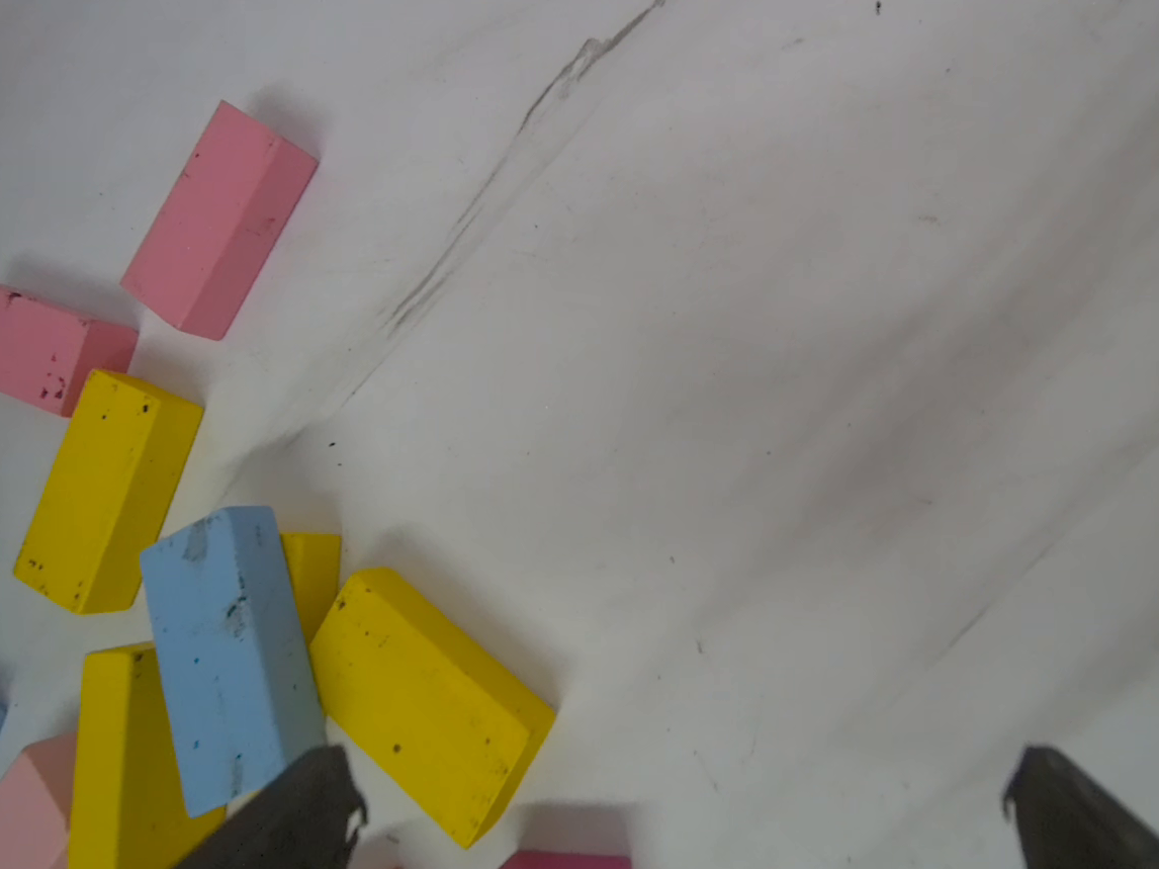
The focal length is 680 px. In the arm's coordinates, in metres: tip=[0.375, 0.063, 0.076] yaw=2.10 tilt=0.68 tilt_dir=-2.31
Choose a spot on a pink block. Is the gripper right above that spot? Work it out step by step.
Pink block: at (243, 182)
Going straight down, the gripper lands at: (746, 696)
Error right in the image: about -0.142 m
Error up in the image: about 0.127 m
Image right, in the arm's axes = (cos(yaw), sin(yaw)) = (cos(2.10), sin(2.10)) = (-0.505, 0.863)
Image up, in the arm's axes = (-sin(yaw), cos(yaw)) = (-0.863, -0.505)
Move = error right * image right + error up * image up = -0.142 * (-0.505, 0.863) + 0.127 * (-0.863, -0.505) = (-0.038, -0.187) m
Target = tip + move = (0.375, 0.063) + (-0.038, -0.187) = (0.337, -0.124) m
Length of the move = sqrt((-0.038)^2 + (-0.187)^2) = 0.191 m
Lined up (within 0.02 m)? 0.191 >= 0.02, so no
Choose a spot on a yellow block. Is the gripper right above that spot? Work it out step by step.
Yellow block: at (438, 713)
Going straight down, the gripper lands at: (746, 696)
Error right in the image: about -0.070 m
Error up in the image: about -0.004 m
Image right, in the arm's axes = (cos(yaw), sin(yaw)) = (cos(2.10), sin(2.10)) = (-0.505, 0.863)
Image up, in the arm's axes = (-sin(yaw), cos(yaw)) = (-0.863, -0.505)
Move = error right * image right + error up * image up = -0.070 * (-0.505, 0.863) + (-0.004) * (-0.863, -0.505) = (0.039, -0.058) m
Target = tip + move = (0.375, 0.063) + (0.039, -0.058) = (0.414, 0.005) m
Length of the move = sqrt(0.039^2 + (-0.058)^2) = 0.070 m
Lined up (within 0.02 m)? 0.070 >= 0.02, so no
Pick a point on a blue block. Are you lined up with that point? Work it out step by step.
Blue block: at (236, 671)
Going straight down, the gripper lands at: (746, 696)
Error right in the image: about -0.113 m
Error up in the image: about 0.005 m
Image right, in the arm's axes = (cos(yaw), sin(yaw)) = (cos(2.10), sin(2.10)) = (-0.505, 0.863)
Image up, in the arm's axes = (-sin(yaw), cos(yaw)) = (-0.863, -0.505)
Move = error right * image right + error up * image up = -0.113 * (-0.505, 0.863) + 0.005 * (-0.863, -0.505) = (0.053, -0.100) m
Target = tip + move = (0.375, 0.063) + (0.053, -0.100) = (0.428, -0.037) m
Length of the move = sqrt(0.053^2 + (-0.100)^2) = 0.113 m
Lined up (within 0.02 m)? 0.113 >= 0.02, so no
